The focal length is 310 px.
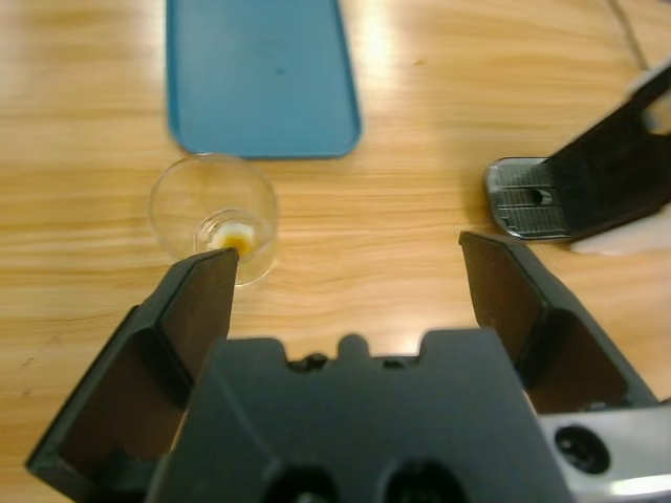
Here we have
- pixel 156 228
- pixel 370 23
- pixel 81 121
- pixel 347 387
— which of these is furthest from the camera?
pixel 370 23

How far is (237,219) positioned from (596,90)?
467 millimetres

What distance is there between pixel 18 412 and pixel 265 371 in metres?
0.272

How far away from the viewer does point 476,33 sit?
366mm

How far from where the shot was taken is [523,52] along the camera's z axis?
1.228ft

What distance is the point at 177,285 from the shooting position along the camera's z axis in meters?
0.086

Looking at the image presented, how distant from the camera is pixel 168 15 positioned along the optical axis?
0.944ft

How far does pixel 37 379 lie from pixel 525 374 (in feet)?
0.975

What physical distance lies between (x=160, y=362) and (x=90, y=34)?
1.180 feet

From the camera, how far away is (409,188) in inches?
11.92

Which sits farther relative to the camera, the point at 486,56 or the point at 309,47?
the point at 486,56

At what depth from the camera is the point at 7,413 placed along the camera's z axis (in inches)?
8.05

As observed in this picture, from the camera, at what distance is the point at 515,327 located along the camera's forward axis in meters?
0.087

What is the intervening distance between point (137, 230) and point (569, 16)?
590mm

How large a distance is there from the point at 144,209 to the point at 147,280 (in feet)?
0.195

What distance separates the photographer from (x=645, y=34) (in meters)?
0.440

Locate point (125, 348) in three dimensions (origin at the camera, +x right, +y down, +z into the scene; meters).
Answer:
(-0.048, 0.017, 0.068)

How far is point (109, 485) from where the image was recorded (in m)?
0.054

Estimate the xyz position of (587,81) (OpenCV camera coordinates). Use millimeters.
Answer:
(311, -242, 387)

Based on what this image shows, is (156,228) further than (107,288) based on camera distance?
No

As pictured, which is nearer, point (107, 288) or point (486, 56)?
point (107, 288)

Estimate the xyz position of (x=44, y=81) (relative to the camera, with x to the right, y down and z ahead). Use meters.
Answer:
(-0.257, -0.164, 0.256)

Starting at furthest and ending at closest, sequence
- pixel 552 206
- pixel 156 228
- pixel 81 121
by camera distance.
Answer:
pixel 552 206, pixel 81 121, pixel 156 228
